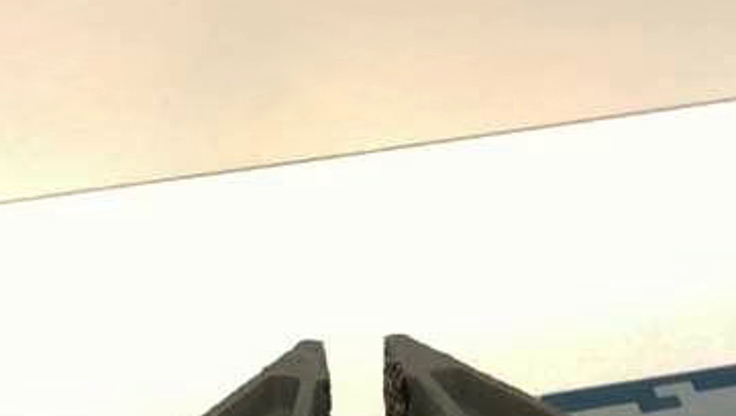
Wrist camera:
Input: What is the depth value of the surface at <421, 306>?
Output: 505mm.
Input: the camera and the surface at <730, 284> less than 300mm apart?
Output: No.
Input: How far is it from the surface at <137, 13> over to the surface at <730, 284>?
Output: 369mm.
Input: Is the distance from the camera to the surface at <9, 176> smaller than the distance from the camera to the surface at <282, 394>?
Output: No.
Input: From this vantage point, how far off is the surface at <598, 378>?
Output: 468mm.
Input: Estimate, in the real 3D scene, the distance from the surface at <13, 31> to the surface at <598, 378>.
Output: 379mm.
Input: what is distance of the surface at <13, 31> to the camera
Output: 501mm.
